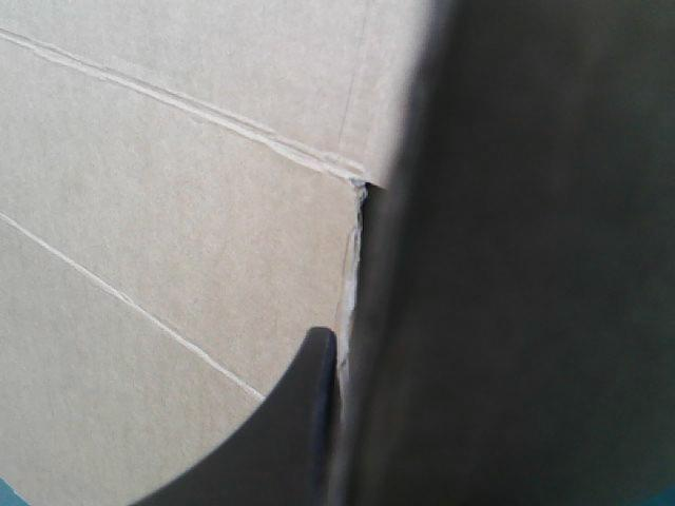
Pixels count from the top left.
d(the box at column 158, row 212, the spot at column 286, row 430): 16 cm.
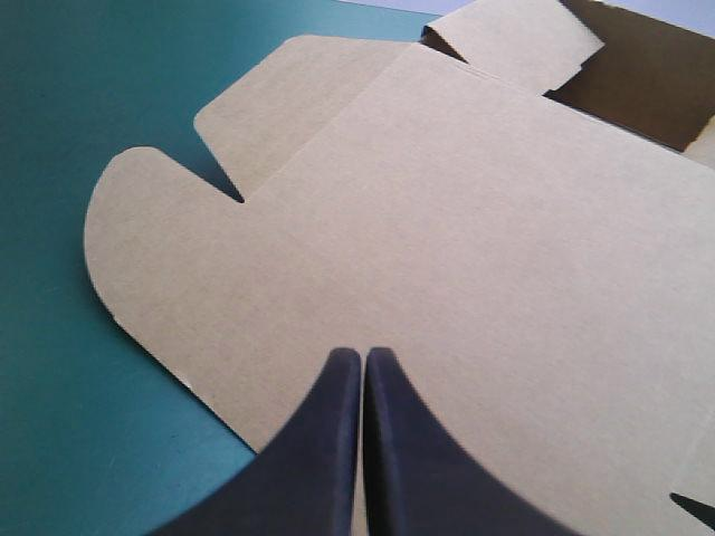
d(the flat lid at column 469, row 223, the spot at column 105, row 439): 23 cm.
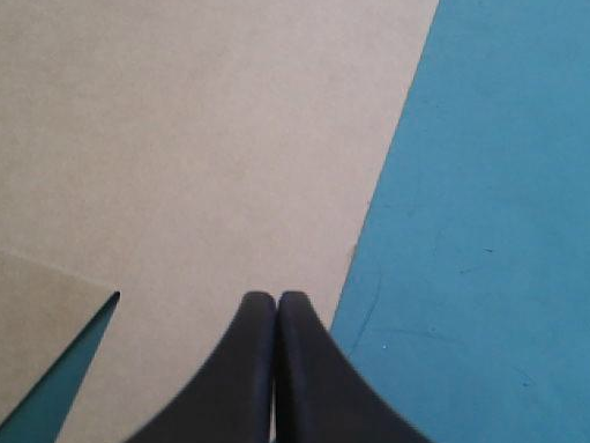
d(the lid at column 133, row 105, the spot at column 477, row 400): 22 cm.
